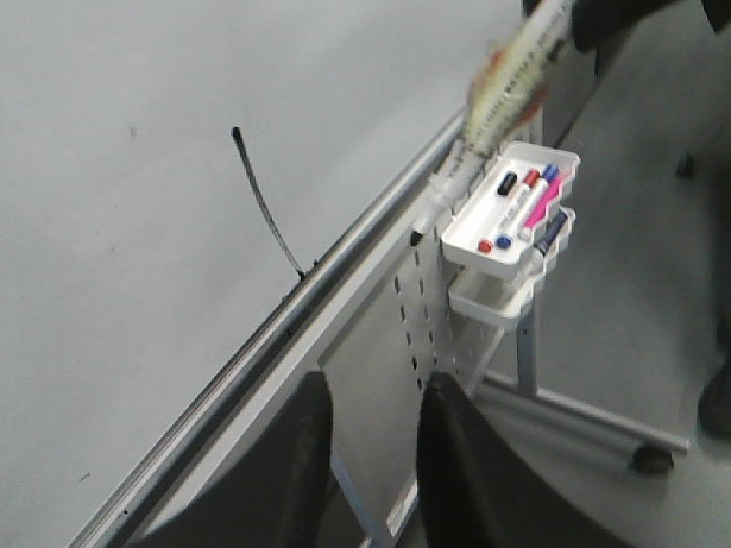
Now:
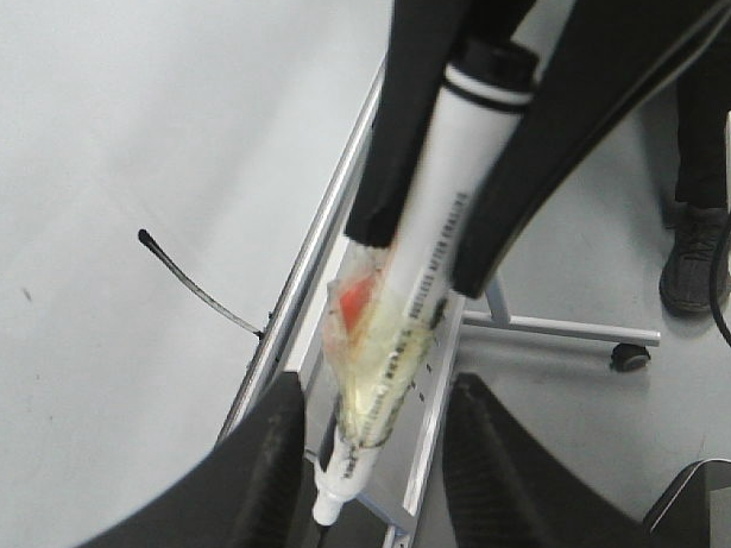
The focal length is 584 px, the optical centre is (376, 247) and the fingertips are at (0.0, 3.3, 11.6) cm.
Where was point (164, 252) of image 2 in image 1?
[248, 157]
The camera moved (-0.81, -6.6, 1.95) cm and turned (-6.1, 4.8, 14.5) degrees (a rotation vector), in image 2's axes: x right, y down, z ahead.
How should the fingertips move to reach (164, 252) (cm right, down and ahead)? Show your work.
In image 1: (248, 157)
Lens distortion: small
With the camera's turn undone = (248, 157) rotated by (6.1, -4.8, -14.5) degrees = (166, 133)
Disparity in y = 133 - 252 = -119 px
Pixels from centre = 133 - 247 = -114 px
Depth = (focal length * move down - pixels from centre * move ahead) / disparity = (584 * (-6.6) - (-114) * 1.95) / (-119) = (-3854.4 - (-222.3)) / (-119) = -3632.1 / (-119) = 30.5 cm
Right of the camera = (x - centre x) * depth / focal length = (164 - 376) * 30.5 / 584 = -11.1 cm
Down from the camera = (y - centre y) * depth / focal length = (252 - 247) * 30.5 / 584 = 0.3 cm
From the fingertips = (right, down, depth) - fingertips = (-11.1, 0.3, 30.5) - (0.0, 3.3, 11.6) = (-11.1, -3.0, 18.9) cm
Between the fingers? no
